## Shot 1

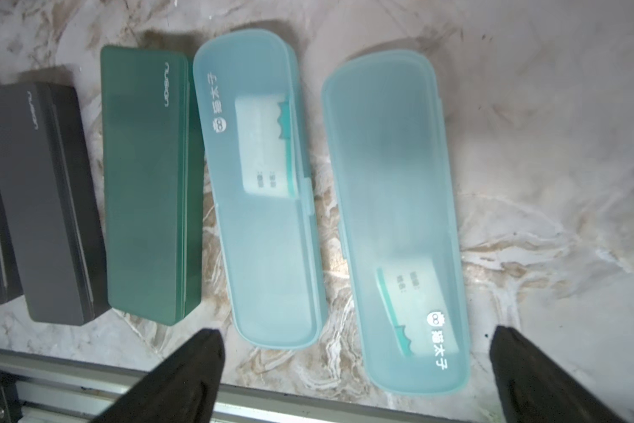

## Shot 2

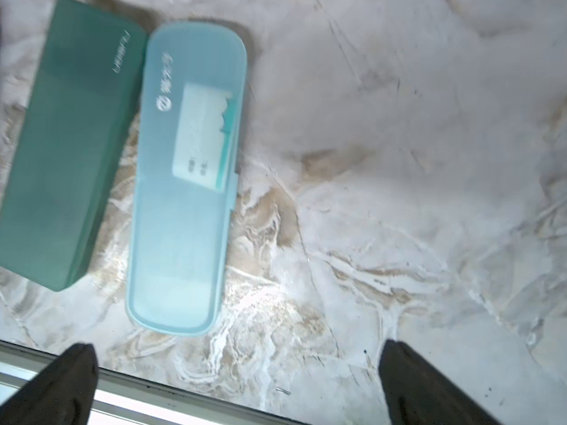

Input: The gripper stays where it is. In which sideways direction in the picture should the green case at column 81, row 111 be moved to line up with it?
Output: right
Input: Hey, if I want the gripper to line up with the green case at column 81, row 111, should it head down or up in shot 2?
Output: up
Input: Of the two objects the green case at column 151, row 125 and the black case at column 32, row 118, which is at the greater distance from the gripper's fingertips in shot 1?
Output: the black case
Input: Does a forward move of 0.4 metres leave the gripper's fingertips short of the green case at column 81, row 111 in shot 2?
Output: no
